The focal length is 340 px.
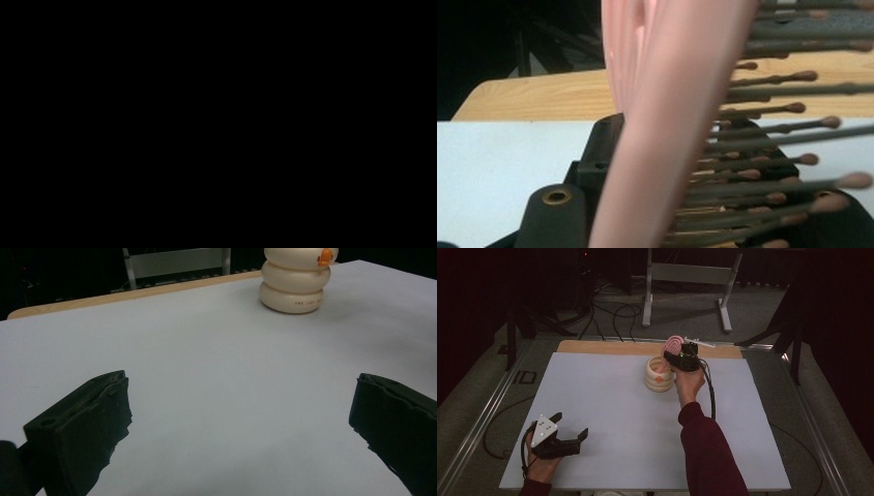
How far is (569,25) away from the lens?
142.5 cm

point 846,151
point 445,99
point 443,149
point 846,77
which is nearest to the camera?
point 846,151

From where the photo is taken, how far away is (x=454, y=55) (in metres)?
1.056

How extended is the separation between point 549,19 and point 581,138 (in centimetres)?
120.2

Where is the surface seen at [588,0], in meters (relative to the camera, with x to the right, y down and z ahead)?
(-0.273, -0.496, 1.361)

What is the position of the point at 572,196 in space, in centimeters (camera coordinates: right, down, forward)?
(-1.8, 1.6, 7.2)

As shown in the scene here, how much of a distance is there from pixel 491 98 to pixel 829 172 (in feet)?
1.449

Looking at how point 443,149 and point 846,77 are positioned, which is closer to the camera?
point 846,77

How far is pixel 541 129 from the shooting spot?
0.364 meters

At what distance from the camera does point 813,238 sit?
0.064 metres

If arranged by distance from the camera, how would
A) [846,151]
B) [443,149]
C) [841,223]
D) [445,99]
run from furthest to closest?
[445,99] → [443,149] → [846,151] → [841,223]

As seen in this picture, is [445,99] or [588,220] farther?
[445,99]

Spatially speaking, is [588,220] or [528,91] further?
[528,91]

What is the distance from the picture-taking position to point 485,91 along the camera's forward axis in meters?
0.502

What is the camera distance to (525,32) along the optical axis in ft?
4.385

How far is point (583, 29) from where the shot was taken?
4.754 ft

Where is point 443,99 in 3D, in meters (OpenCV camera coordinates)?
(-0.654, -0.075, 1.017)

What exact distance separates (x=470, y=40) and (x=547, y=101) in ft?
2.903

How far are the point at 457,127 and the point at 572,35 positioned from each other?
107.3 centimetres

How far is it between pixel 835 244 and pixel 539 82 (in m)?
0.450

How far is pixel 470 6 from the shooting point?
3.667 feet

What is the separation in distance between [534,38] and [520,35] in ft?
0.222

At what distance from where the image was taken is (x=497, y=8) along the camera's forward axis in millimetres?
1226
